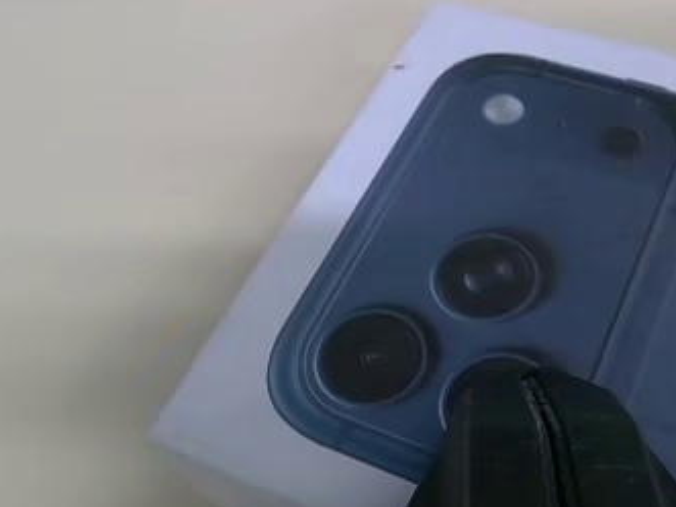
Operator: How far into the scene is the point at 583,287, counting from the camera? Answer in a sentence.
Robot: From the viewpoint of this photo, the point at 583,287 is 4.2 inches away.
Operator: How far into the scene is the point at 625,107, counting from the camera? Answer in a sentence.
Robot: From the viewpoint of this photo, the point at 625,107 is 4.9 inches away.
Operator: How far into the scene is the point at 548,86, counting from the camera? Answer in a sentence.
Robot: From the viewpoint of this photo, the point at 548,86 is 5.0 inches away.
